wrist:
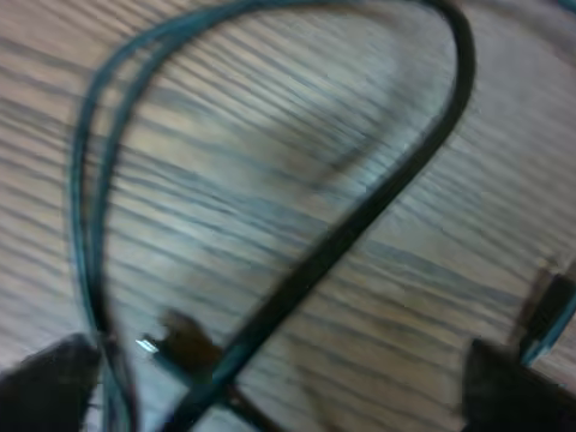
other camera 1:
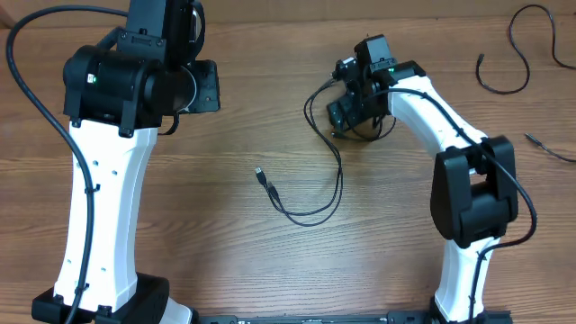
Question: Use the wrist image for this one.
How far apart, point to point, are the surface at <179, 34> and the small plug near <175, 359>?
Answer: 12.1 cm.

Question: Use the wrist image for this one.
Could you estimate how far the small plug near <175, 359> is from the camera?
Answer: 14.7 cm.

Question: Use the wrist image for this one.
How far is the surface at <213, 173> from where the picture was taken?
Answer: 14.4 cm.

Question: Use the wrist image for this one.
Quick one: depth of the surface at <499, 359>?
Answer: 8.0 cm.

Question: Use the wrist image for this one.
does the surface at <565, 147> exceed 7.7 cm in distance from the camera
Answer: Yes.

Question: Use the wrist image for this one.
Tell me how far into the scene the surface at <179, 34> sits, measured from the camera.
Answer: 14.1 cm.

